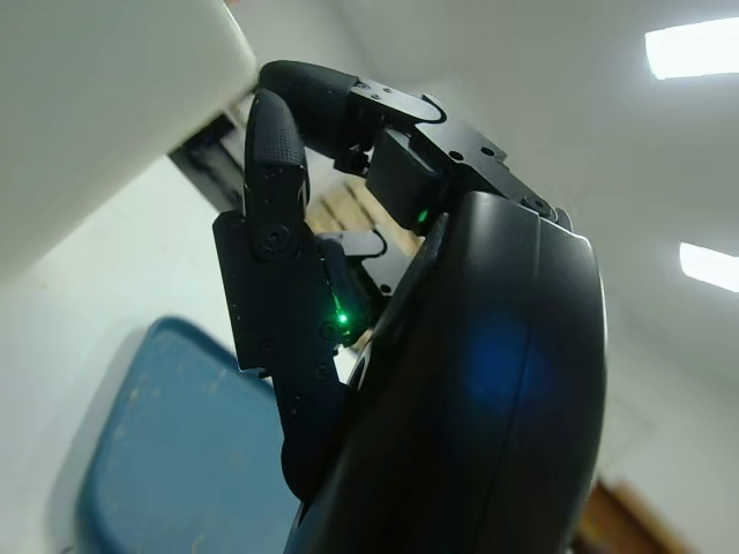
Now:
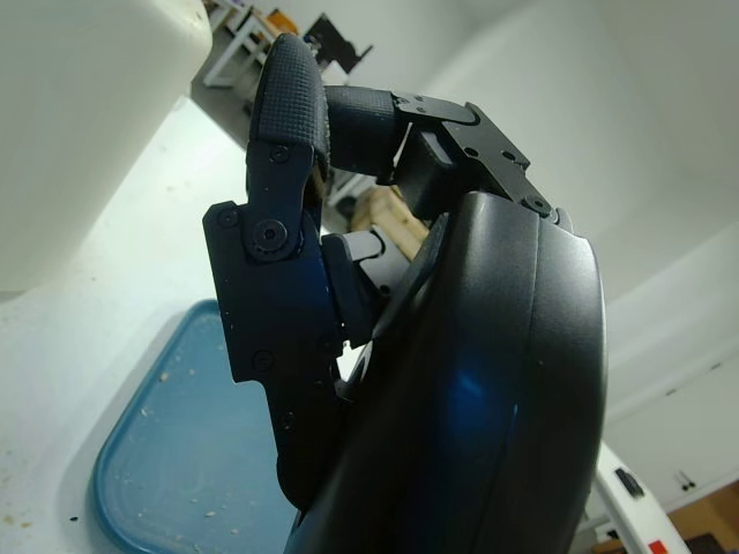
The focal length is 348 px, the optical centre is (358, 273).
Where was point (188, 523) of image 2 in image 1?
out of view
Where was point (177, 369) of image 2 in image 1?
[144, 388]
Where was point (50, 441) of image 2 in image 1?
[25, 463]
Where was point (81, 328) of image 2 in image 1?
[41, 340]
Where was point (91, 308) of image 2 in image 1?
[49, 320]
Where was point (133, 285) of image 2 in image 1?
[88, 298]
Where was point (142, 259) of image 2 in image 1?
[94, 271]
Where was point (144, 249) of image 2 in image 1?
[95, 261]
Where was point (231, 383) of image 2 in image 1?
[196, 405]
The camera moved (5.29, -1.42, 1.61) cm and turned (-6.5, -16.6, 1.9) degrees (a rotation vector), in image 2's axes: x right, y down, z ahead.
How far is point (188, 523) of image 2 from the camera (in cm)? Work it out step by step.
Match in image 1: out of view, so can't triangulate
Estimated depth ~ 16.2 cm
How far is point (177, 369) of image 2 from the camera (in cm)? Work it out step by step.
Match in image 1: (144, 388)
Lens distortion: small
Corrected for the turn = (144, 388) rotated by (6.5, 16.6, -1.9) degrees = (271, 339)
Disparity in x = 271 - 177 = 94 px
Pixels from centre = 271 - 358 = -87 px
Depth = (focal length * move right - pixels from centre * move ahead) / disparity = (348 * 5.29 - (-87) * 1.61) / 94 = (1840.92 - (-140.07)) / 94 = 1980.99 / 94 = 21.1 cm
